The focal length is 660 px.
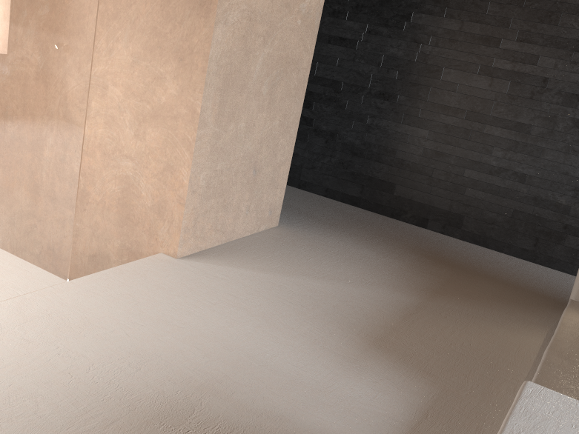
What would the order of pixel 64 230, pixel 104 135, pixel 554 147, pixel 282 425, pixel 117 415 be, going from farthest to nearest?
1. pixel 554 147
2. pixel 104 135
3. pixel 64 230
4. pixel 282 425
5. pixel 117 415

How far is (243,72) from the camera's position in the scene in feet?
14.8

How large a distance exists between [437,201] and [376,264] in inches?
61.6

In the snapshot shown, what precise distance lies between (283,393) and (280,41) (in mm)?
2718

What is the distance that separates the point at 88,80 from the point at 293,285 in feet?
6.25

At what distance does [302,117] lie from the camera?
704 cm

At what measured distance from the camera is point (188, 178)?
434 centimetres

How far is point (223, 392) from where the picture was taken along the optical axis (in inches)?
119

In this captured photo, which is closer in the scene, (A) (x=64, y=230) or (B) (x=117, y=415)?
(B) (x=117, y=415)

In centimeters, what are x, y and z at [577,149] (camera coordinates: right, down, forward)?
(253, -60, 589)

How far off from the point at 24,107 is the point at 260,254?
7.29ft

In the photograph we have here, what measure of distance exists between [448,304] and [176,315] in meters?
2.05

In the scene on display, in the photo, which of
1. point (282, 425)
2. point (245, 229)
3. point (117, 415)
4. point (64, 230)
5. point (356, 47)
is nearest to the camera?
point (117, 415)

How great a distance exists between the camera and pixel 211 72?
165 inches

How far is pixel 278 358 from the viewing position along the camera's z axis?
344cm

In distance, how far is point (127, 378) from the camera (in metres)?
2.97

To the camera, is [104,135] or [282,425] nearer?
[282,425]

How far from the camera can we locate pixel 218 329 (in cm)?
361

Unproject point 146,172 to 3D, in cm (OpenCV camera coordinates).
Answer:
(-99, -31, 450)

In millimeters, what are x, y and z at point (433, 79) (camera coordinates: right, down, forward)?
(1372, -1314, 6359)

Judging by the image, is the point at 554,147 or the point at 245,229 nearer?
the point at 245,229

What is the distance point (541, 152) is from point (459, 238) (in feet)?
3.61

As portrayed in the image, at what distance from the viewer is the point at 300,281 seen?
4.57m
